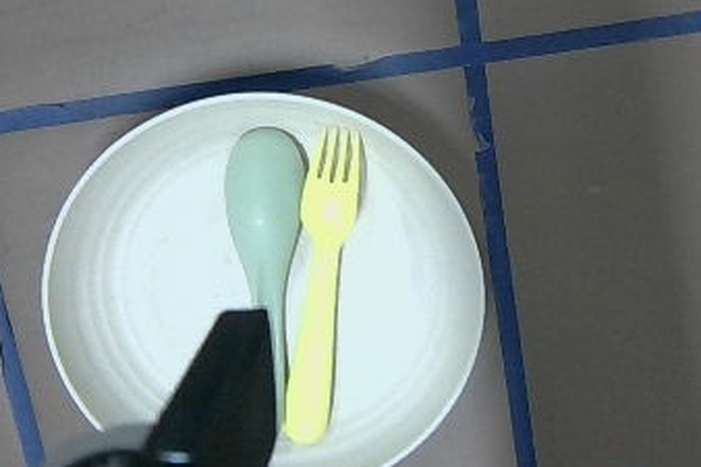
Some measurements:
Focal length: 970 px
Operator: Which side edge of the frame is the plate at 139,272 farthest from: left or right?
Robot: Right
Operator: If the left half of the photo were blacked out, could you still see the part of the plate at 139,272?
Robot: No
